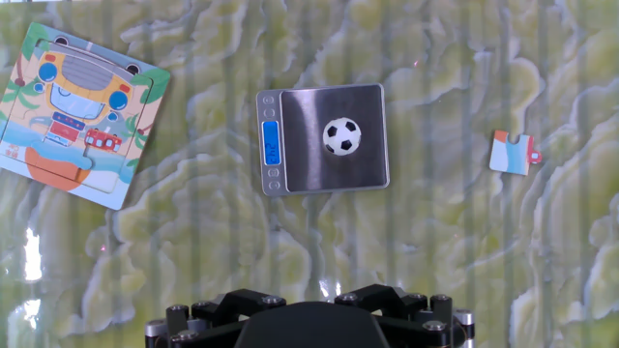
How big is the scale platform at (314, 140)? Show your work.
Real size ≈ 12.8 cm
Endpoints: (260, 144), (385, 135)
Apparent size = √((385 - 260)² + (144 - 135)²) = 125 px
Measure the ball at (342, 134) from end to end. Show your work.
Real size ≈ 3.4 cm
Endpoints: (342, 118), (342, 155)
Apparent size = 155 - 118 = 37 px
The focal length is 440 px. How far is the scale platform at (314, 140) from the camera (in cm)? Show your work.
Depth = focal length × real size / apparent size = 440 × 12.8 / 125 = 45.1 cm
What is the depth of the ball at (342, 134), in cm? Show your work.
Depth = focal length × real size / apparent size = 440 × 3.4 / 37 = 40.4 cm
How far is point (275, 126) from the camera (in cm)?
44.3
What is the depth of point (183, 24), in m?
0.450
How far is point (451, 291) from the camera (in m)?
0.460
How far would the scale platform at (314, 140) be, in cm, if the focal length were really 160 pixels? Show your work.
Depth = focal length × real size / apparent size = 160 × 12.8 / 125 = 16.4 cm
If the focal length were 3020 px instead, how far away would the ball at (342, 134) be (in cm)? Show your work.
Depth = focal length × real size / apparent size = 3020 × 3.4 / 37 = 277.5 cm
